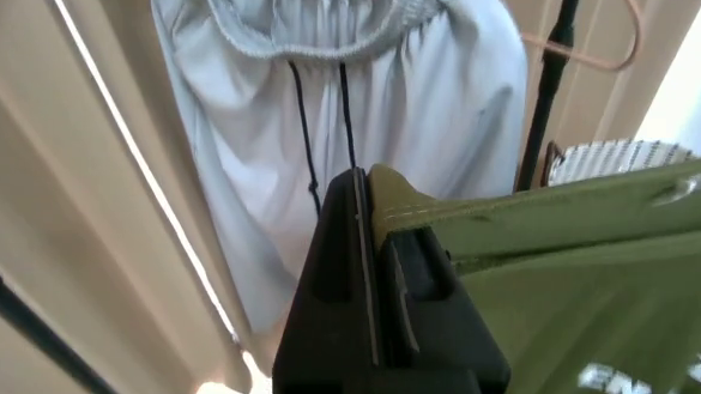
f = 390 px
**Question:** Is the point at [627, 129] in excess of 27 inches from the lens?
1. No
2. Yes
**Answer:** 2. Yes

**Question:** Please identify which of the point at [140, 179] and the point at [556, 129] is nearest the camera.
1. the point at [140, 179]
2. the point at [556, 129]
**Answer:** 1. the point at [140, 179]

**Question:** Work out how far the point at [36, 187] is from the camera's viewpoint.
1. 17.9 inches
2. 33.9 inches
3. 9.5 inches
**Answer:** 1. 17.9 inches

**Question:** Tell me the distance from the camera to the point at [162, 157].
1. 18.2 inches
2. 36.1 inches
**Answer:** 1. 18.2 inches

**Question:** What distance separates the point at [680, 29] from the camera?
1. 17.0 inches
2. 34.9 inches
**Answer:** 2. 34.9 inches

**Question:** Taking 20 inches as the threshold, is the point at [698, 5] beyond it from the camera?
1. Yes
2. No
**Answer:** 1. Yes

